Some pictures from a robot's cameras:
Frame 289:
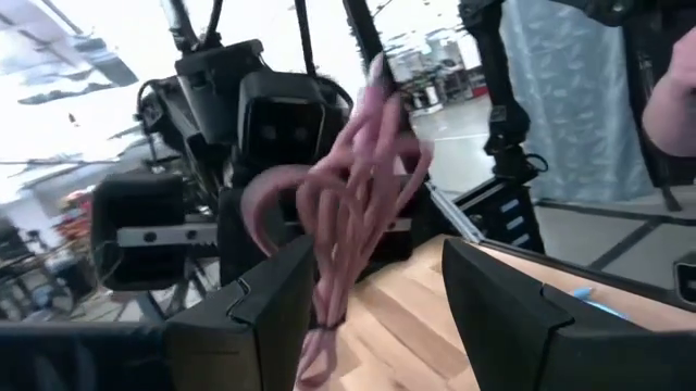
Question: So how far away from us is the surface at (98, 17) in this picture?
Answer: Around 375 centimeters

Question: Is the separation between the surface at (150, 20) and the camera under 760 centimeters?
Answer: Yes

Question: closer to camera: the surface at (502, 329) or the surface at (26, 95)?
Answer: The surface at (502, 329)

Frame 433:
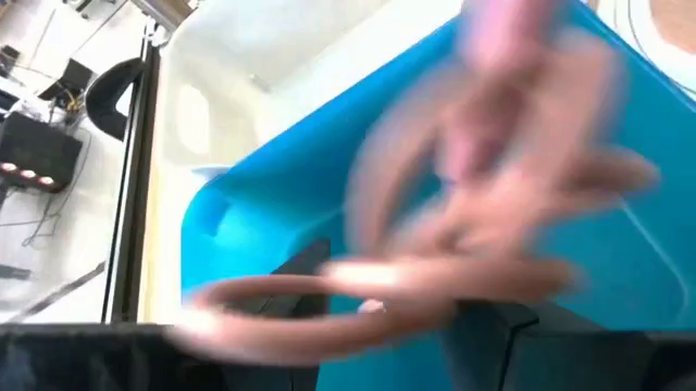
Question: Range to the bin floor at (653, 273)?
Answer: Around 13 centimeters

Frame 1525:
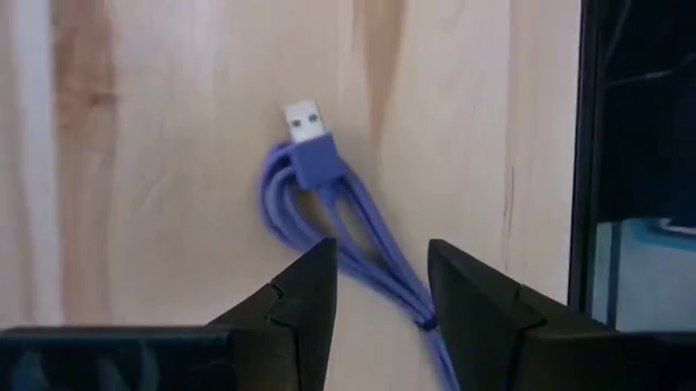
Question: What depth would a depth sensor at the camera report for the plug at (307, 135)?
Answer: Around 12 centimeters

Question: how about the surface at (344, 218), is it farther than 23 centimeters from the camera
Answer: No

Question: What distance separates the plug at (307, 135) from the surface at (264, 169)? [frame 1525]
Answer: Around 2 centimeters

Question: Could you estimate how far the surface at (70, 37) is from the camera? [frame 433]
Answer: Around 383 centimeters

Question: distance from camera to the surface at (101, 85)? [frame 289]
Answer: Around 399 centimeters

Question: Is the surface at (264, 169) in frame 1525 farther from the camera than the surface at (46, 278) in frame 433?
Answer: No

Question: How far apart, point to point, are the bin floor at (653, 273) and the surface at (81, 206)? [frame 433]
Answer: Around 327 centimeters

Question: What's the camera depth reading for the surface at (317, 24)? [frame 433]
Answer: Around 26 centimeters

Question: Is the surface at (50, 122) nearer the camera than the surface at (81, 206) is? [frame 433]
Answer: No

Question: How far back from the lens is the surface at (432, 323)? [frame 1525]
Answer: Around 15 centimeters

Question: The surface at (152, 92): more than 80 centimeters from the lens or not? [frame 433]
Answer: No

